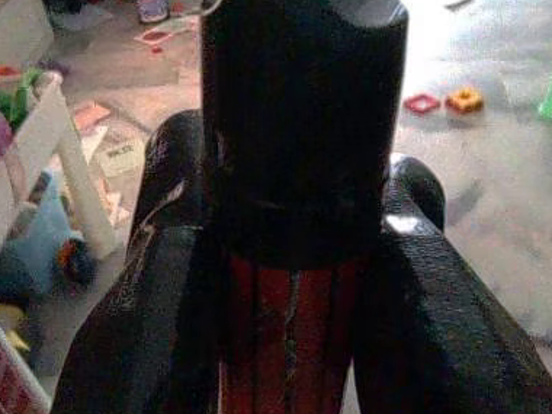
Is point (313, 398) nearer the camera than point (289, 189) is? no
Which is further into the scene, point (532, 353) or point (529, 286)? point (529, 286)
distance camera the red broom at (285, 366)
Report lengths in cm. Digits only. 8.2
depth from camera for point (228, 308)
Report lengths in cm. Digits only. 7.9
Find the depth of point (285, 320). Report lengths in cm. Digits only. 7.7
